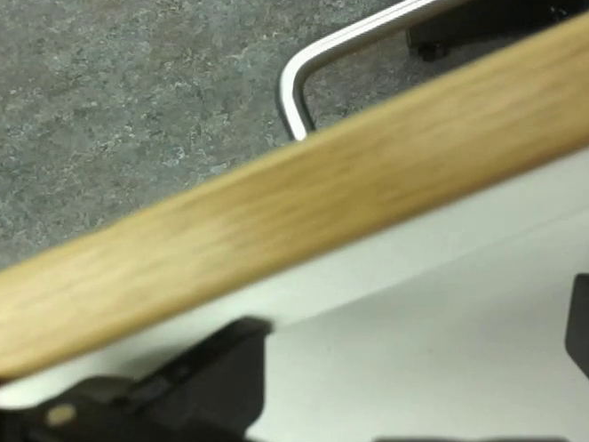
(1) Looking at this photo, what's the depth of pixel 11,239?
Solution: From the look of it, pixel 11,239 is 991 mm from the camera.
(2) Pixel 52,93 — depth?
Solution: The estimated depth of pixel 52,93 from the camera is 977 mm.
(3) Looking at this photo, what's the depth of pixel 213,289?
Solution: In camera coordinates, pixel 213,289 has a depth of 106 mm.
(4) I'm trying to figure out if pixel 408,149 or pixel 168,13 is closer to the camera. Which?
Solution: In the depth comparison of pixel 408,149 and pixel 168,13, the closer one is pixel 408,149.
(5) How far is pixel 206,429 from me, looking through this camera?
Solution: From the look of it, pixel 206,429 is 95 mm from the camera.
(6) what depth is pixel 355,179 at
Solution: The camera's distance to pixel 355,179 comes out to 100 mm.
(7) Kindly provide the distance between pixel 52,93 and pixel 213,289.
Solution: The distance of pixel 52,93 from pixel 213,289 is about 964 mm.
